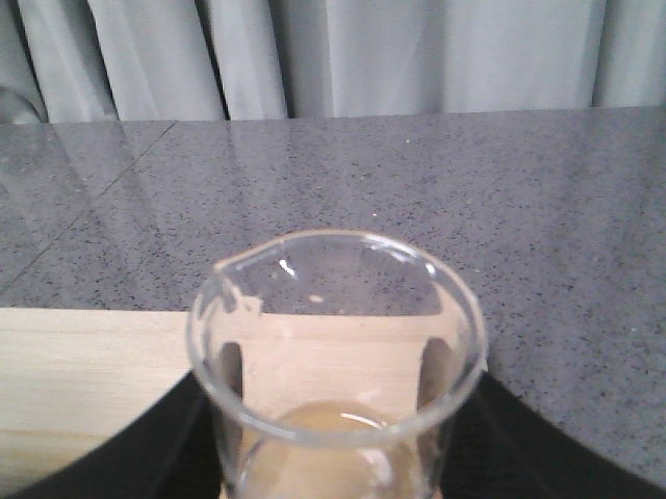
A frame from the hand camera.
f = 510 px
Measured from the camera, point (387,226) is 13.5 inches away.
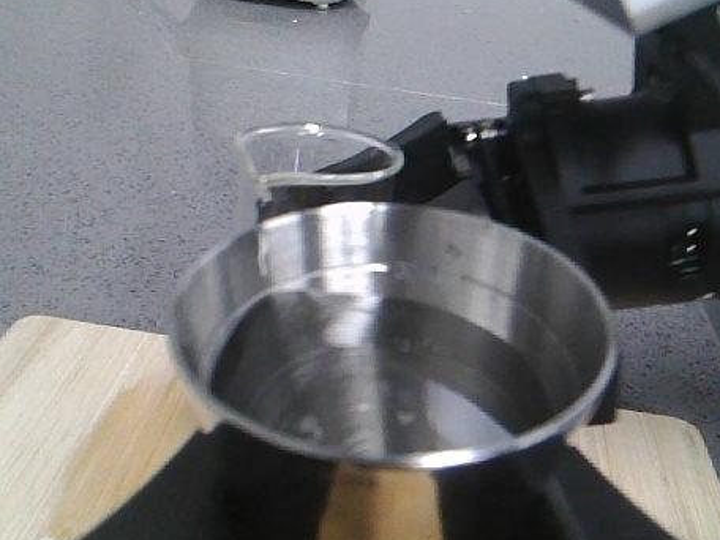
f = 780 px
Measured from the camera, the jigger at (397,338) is 4.7 inches away.
